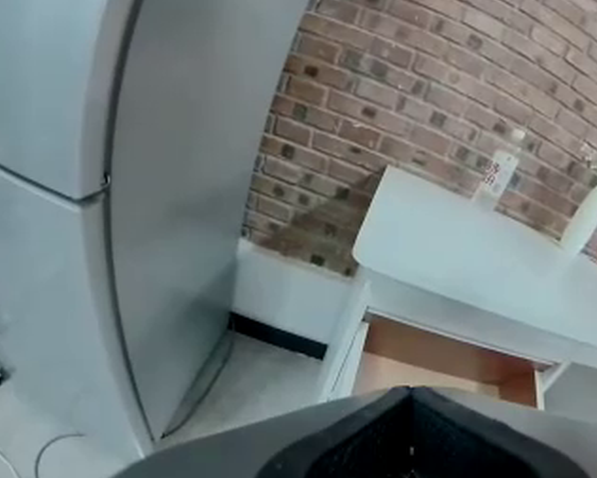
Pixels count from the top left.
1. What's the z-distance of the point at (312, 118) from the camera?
76.6 cm
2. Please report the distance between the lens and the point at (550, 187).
61.1 cm
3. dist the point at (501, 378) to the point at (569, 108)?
76.6 cm
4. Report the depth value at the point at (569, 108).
51.5 cm
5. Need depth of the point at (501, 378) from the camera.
34.5 cm
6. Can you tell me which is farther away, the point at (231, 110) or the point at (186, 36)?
The point at (231, 110)
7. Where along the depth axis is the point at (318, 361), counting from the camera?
102.2 cm
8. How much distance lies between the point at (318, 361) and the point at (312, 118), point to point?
82.1 cm
